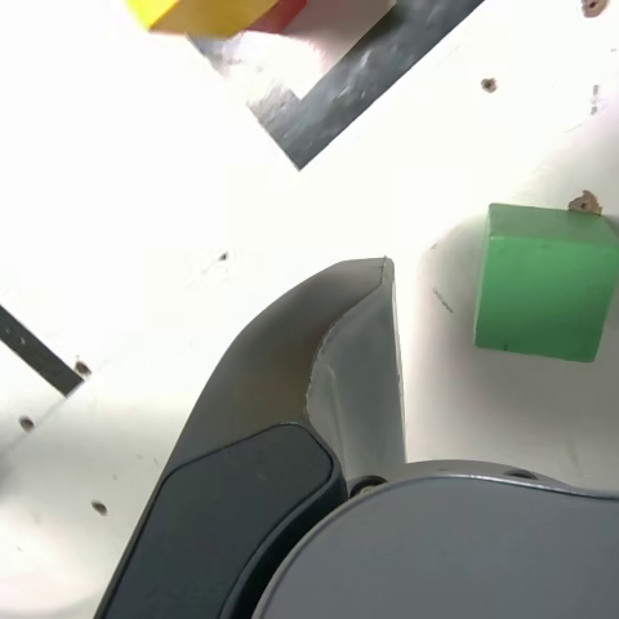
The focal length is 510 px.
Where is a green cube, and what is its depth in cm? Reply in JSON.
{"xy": [547, 283], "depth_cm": 15.5}
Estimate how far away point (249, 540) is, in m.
0.060
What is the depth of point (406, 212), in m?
0.194
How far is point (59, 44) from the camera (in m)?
0.190
